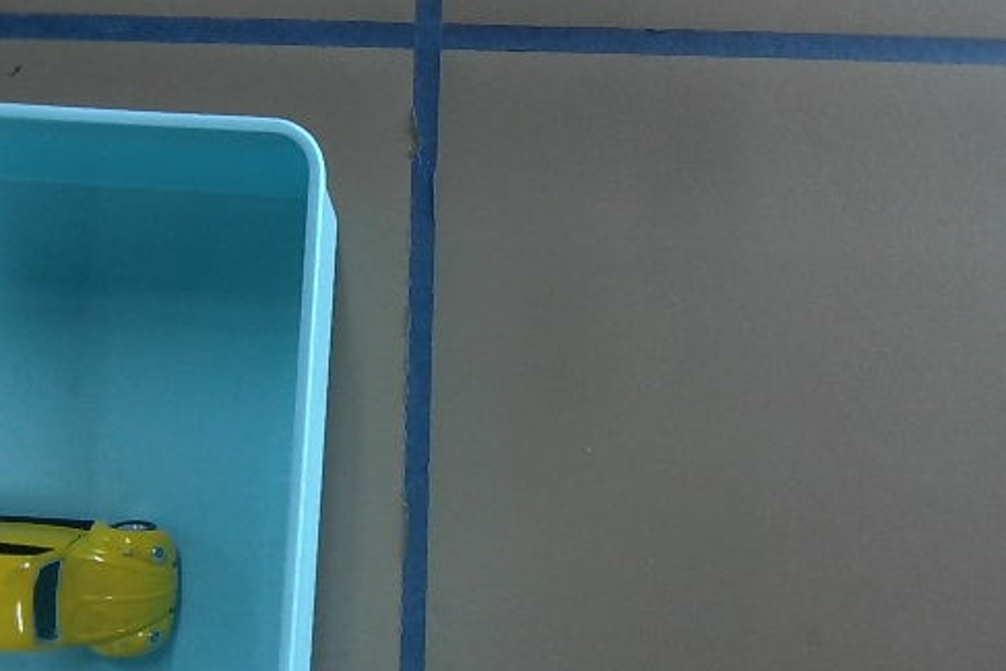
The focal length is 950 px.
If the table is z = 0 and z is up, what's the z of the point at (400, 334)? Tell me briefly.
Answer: Its height is 0mm.
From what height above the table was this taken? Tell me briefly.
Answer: It's 379mm up.
